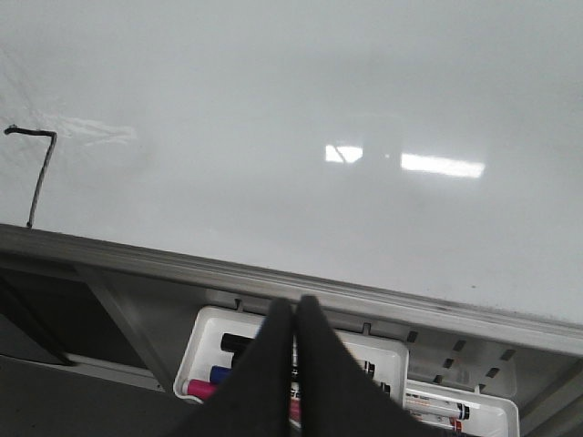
Compute the depth of the point at x=310, y=177 in camera coordinates. Report lengths in cm.
Answer:
27.4 centimetres
How far off is the point at x=283, y=156 from whoever took this picture, in cm?
Answer:
27.4 centimetres
Is the point at x=144, y=209 or is the point at x=536, y=263 the farther one from the camera?
Answer:
the point at x=144, y=209
please estimate depth for the point at x=387, y=137
Report lengths in cm.
Answer:
26.0 centimetres
